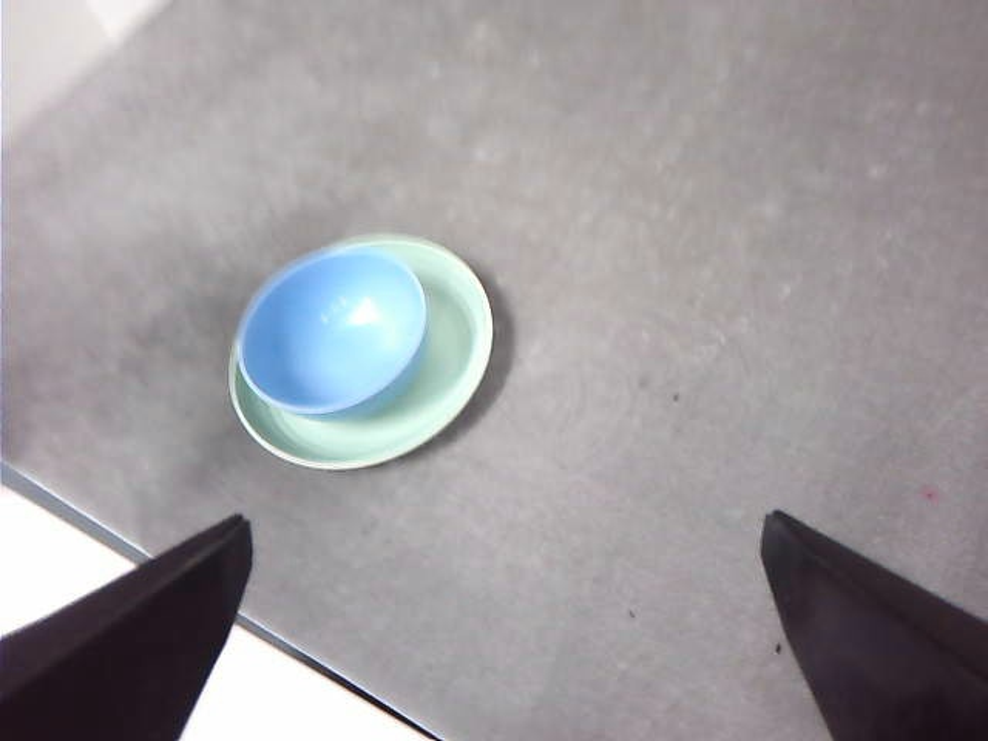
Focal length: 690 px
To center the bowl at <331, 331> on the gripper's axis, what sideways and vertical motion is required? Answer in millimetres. left: 135 millimetres, down: 95 millimetres
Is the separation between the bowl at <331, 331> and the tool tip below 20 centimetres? no
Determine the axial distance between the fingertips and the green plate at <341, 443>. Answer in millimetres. approx. 343 millimetres
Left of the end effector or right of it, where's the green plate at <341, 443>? left
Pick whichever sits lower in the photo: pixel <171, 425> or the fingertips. the fingertips
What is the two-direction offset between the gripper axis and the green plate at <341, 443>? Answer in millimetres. left: 118 millimetres, down: 160 millimetres
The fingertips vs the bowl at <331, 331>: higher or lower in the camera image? lower
